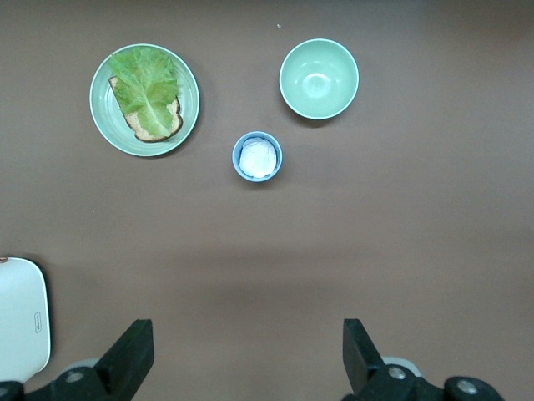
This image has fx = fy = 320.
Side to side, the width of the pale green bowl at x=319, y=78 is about five inches.
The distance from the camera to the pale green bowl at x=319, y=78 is twenty-three inches.
